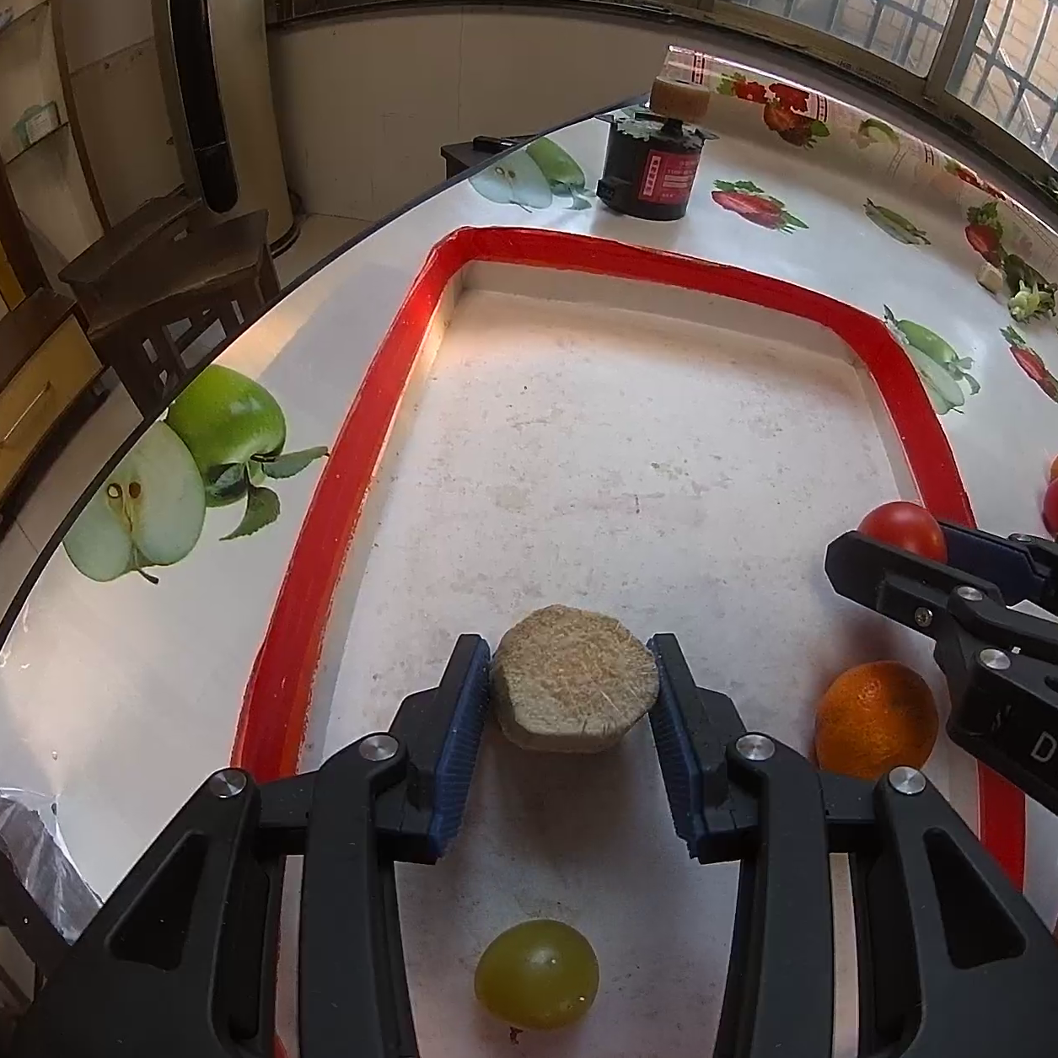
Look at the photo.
required jaw opening for the tan block: 35 mm
nearer to lens (the tan block / the red-rimmed tray): the tan block
